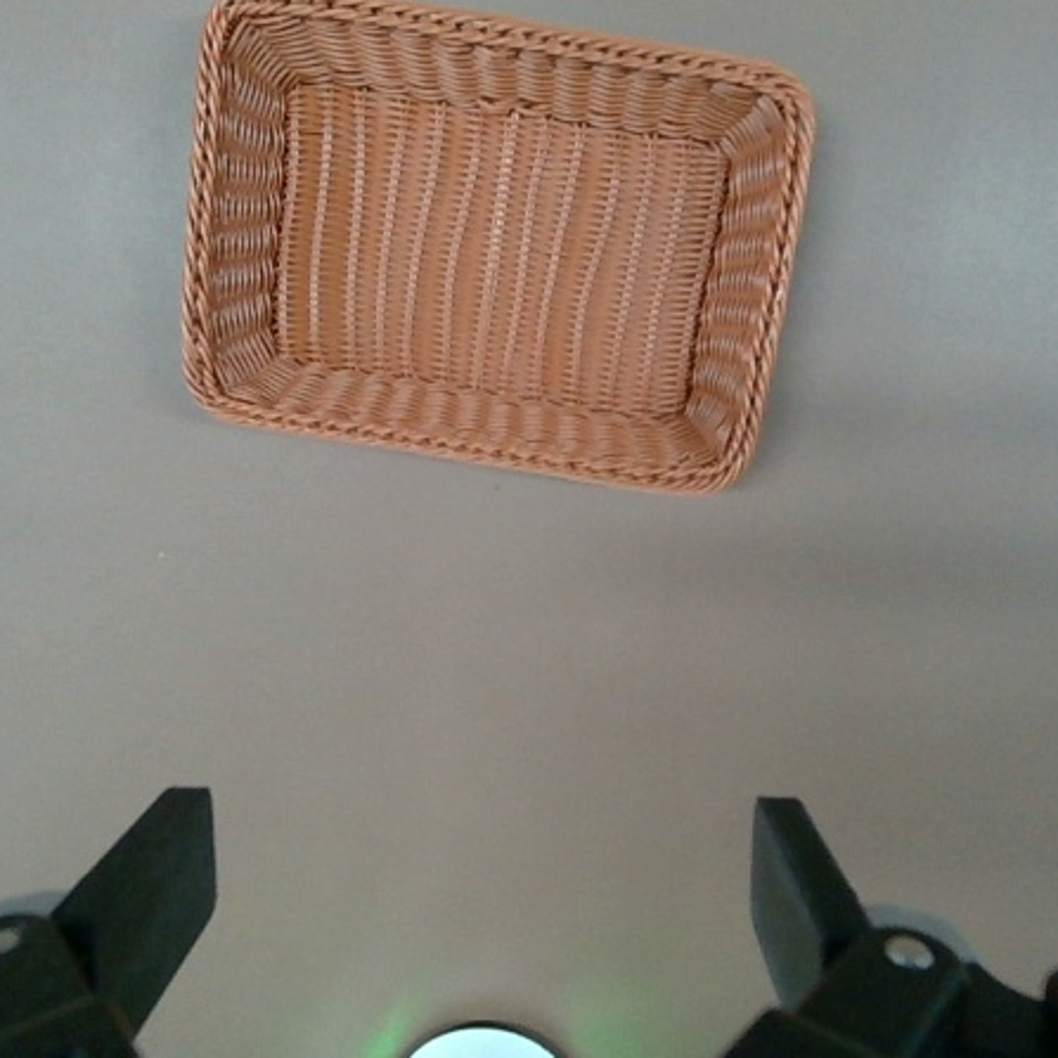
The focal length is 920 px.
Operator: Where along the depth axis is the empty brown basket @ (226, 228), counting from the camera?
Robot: Roughly 54.2 centimetres from the viewpoint.
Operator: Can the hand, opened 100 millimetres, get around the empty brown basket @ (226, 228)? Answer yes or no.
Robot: no
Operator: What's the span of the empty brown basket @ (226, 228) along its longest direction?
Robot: I make the empty brown basket @ (226, 228) about 34.7 centimetres.
